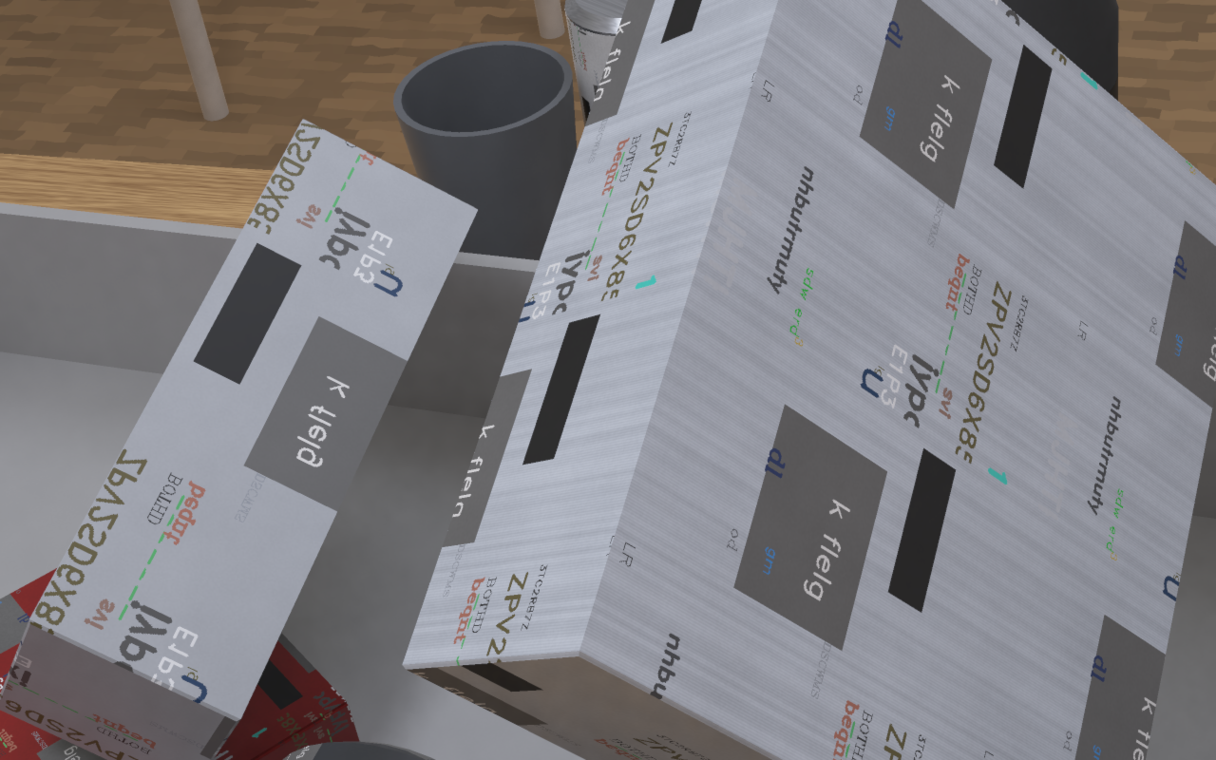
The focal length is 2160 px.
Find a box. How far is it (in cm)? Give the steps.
Position in the image: (238, 461)
Edge pixels: (143, 410), (338, 507)
Apparent span = sqrt((338 - 143)**2 + (507 - 410)**2) = 218 px
Actual span ~ 6.2 cm
Depth = focal length * actual span / apparent span = 2160 * 6.2 / 218 = 61.4 cm
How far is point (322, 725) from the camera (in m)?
0.664
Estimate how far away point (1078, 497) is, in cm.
52.1
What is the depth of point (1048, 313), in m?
0.524
